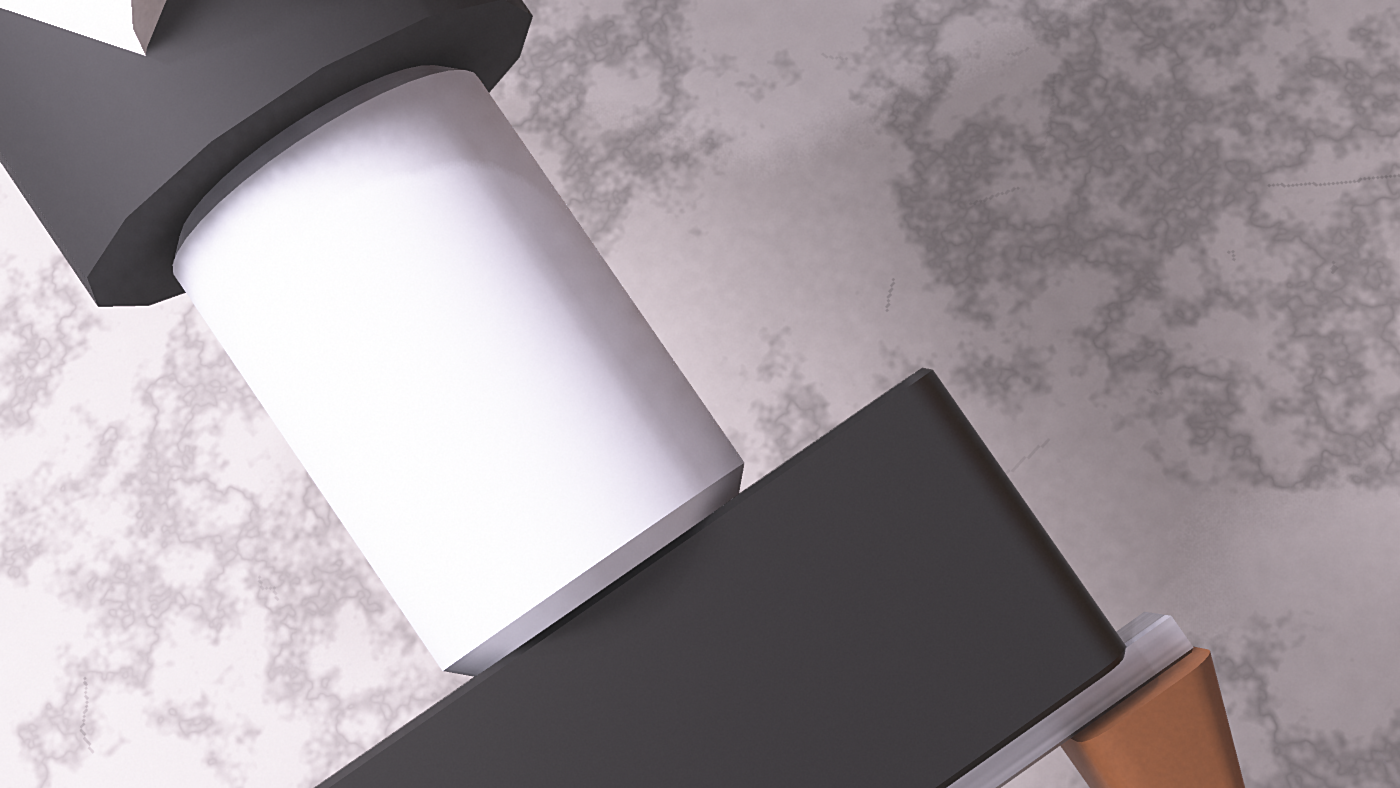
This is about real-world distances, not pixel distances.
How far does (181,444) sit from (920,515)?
0.236 m

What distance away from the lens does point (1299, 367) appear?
40.0cm

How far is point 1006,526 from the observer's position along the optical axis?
0.815 ft

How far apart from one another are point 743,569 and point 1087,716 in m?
0.051

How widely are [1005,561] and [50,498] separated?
263 millimetres

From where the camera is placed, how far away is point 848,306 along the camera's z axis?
42.0 centimetres

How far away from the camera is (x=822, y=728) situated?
0.246m

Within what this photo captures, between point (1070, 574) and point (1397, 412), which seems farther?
point (1397, 412)

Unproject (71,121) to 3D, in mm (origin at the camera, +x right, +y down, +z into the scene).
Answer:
(-76, -33, 239)

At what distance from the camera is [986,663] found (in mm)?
247

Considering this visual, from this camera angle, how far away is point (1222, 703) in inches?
9.94

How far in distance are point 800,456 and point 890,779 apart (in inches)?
1.64

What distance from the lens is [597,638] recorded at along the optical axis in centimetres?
24.6

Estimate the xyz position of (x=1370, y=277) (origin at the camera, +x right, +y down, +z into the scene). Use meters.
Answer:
(0.137, -0.024, 0.403)

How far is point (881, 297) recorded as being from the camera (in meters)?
0.420

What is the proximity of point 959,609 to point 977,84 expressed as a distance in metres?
0.208

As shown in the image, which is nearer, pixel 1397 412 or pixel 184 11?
pixel 184 11

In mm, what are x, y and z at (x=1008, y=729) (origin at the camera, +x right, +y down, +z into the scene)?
(39, 42, 246)

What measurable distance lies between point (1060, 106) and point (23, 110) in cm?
24.5

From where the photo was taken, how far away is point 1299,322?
0.403 meters
